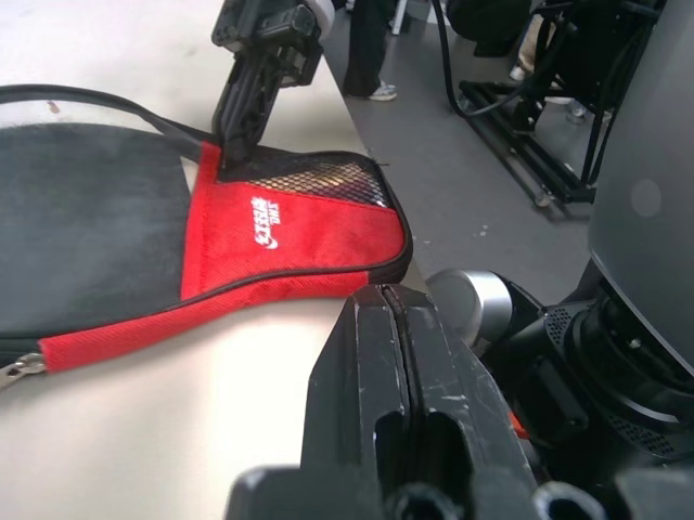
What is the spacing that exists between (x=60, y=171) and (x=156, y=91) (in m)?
0.13

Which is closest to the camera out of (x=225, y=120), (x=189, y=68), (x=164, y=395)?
(x=164, y=395)

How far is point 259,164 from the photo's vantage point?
0.855ft

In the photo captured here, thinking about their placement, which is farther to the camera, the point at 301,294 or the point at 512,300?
the point at 512,300

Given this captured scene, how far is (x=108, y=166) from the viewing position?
24.6cm

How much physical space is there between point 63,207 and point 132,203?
33mm

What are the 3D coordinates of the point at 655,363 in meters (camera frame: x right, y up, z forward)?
(0.198, -0.064, 0.273)

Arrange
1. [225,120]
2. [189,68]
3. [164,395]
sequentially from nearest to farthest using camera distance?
1. [164,395]
2. [225,120]
3. [189,68]

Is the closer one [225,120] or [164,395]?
[164,395]

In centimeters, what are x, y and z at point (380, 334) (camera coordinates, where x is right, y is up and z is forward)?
(0.5, -1.2, 7.2)

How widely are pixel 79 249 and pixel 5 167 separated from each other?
77mm

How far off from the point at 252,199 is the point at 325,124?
143 millimetres

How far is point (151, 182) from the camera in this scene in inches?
9.61

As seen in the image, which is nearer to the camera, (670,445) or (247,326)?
(247,326)

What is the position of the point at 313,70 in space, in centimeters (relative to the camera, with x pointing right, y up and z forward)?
(-2.2, 12.3, 27.2)

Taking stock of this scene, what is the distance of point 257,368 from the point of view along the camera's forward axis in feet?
0.61

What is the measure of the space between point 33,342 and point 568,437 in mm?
339

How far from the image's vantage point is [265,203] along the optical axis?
0.764ft

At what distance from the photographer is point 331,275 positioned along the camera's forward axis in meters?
0.21

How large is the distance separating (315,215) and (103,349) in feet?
0.39

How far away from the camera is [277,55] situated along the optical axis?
253 millimetres

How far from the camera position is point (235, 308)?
19.7cm

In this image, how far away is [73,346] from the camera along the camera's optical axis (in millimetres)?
164
